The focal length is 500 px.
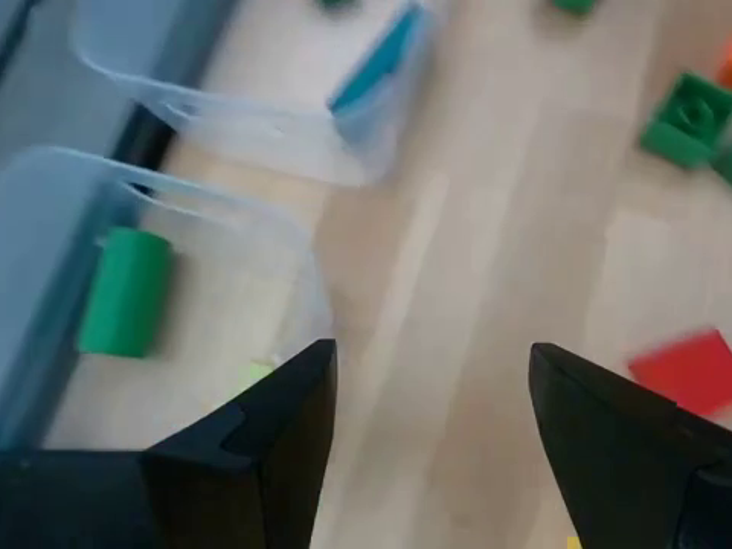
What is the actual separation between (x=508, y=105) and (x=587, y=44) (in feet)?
0.185

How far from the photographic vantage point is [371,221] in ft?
0.851

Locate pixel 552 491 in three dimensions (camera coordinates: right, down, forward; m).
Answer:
(0.083, 0.096, 0.215)

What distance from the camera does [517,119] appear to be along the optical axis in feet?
0.859

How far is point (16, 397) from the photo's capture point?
0.243m

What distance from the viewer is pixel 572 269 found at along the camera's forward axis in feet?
0.781

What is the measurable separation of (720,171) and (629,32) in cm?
9.1

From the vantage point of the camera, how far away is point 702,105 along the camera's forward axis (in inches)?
8.96

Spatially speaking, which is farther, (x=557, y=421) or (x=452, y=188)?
(x=452, y=188)

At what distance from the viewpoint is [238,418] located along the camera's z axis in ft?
0.228

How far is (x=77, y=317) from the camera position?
258 mm

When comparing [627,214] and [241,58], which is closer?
[627,214]

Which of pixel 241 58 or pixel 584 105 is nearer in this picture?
pixel 584 105

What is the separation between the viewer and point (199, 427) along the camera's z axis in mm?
67

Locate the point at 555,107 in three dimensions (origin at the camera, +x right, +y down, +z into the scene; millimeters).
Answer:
(101, -89, 260)

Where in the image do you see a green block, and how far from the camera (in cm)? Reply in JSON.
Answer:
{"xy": [122, 293], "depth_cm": 23.8}

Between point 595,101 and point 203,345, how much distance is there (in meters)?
0.242

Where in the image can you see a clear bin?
(189, 243)

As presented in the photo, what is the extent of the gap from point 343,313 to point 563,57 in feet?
0.601
